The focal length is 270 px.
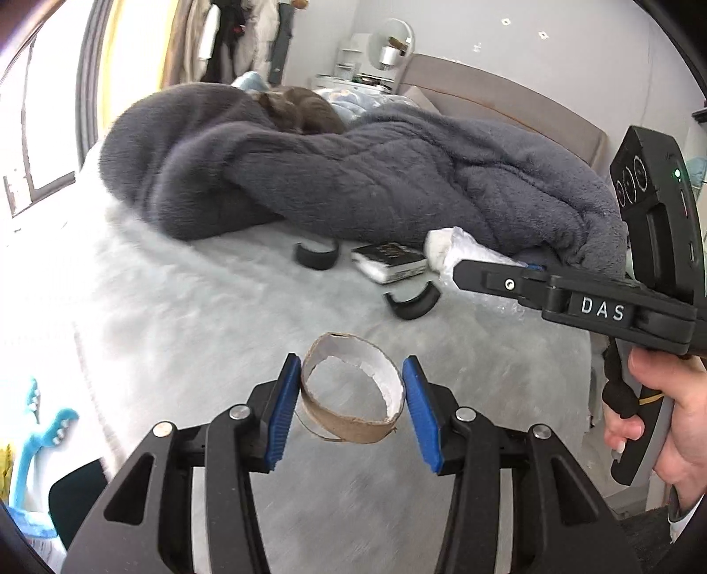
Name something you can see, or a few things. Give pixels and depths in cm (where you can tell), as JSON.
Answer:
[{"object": "cardboard ring", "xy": [352, 389]}, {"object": "pale bed cover", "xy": [186, 318], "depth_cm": 17.8}]

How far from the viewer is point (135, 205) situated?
247mm

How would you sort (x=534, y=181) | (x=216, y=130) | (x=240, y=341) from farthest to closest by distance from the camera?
(x=534, y=181) → (x=216, y=130) → (x=240, y=341)

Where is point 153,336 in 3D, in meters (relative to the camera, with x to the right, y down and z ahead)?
(-0.146, 0.032, 0.160)

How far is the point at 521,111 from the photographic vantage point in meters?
1.196

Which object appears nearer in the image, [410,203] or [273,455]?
[273,455]

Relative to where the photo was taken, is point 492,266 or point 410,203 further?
point 410,203

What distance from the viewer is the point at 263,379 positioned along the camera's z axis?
15.9 centimetres

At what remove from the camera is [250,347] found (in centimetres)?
17.6

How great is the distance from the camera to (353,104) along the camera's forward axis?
0.704 metres

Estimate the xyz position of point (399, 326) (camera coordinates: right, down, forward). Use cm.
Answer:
(4.0, 2.8, 22.5)

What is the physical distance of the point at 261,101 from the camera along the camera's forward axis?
1.107 feet

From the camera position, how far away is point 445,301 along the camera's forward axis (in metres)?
0.266

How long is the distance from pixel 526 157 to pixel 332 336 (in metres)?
0.378

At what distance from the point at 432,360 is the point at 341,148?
30.5 centimetres

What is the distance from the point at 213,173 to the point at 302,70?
2.377 metres

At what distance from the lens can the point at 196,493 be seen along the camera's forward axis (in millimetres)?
96

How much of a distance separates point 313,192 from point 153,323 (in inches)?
7.67
